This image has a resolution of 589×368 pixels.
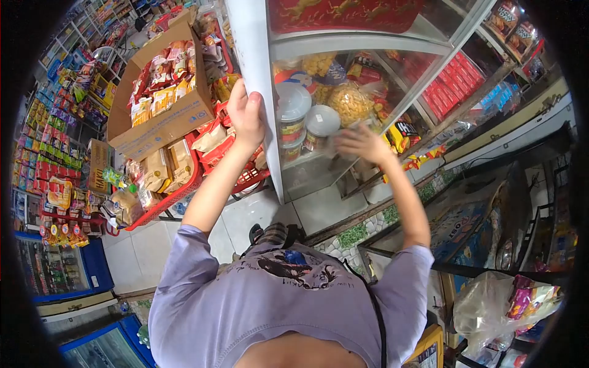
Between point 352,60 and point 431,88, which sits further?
point 352,60

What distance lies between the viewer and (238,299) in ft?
0.558

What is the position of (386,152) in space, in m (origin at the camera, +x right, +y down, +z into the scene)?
(0.201, -0.078, 0.385)

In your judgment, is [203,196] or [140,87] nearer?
[203,196]

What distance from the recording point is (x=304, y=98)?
0.299 meters

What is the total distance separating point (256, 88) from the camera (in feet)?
0.605

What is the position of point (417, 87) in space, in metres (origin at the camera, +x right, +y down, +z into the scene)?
(0.275, -0.230, 0.322)

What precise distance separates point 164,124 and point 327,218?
109.7cm

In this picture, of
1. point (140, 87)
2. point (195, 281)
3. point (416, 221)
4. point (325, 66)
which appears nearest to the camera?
point (195, 281)

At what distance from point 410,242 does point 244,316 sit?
31.0 cm

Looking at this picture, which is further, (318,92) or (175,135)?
(175,135)

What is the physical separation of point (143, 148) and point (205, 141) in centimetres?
24.3

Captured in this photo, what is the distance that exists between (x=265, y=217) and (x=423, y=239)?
106.0 centimetres

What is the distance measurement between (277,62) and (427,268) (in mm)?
584

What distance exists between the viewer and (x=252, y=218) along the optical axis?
125.7cm

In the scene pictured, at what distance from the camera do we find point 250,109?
0.196 meters

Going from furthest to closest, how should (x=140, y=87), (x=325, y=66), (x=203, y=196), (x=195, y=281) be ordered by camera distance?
1. (x=140, y=87)
2. (x=325, y=66)
3. (x=203, y=196)
4. (x=195, y=281)

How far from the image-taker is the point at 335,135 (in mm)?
405

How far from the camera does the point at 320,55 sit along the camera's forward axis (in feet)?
1.142

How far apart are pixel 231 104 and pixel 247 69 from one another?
65 mm

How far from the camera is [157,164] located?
0.524 meters

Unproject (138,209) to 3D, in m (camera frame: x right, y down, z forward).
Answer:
(-0.615, 0.089, 0.527)

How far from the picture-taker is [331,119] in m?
0.421
